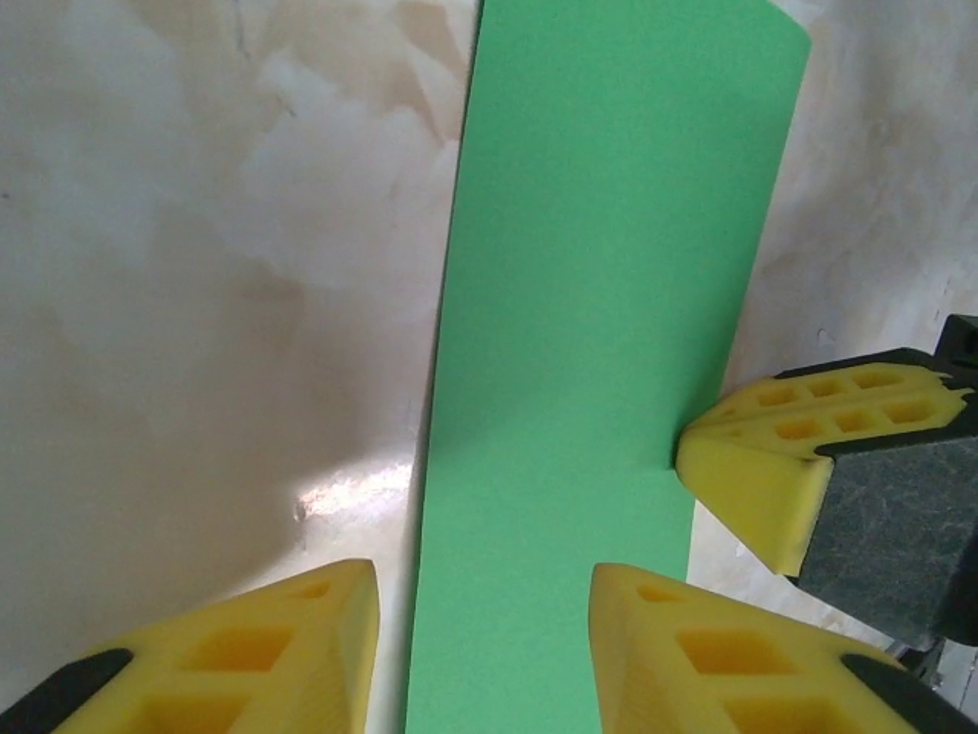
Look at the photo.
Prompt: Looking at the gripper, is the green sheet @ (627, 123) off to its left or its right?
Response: right

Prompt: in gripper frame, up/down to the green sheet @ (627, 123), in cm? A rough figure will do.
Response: 6 up

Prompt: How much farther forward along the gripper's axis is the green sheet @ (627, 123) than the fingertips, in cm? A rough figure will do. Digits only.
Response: 7

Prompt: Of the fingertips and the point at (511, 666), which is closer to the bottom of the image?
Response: the point at (511, 666)

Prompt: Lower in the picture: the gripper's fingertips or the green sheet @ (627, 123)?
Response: the gripper's fingertips

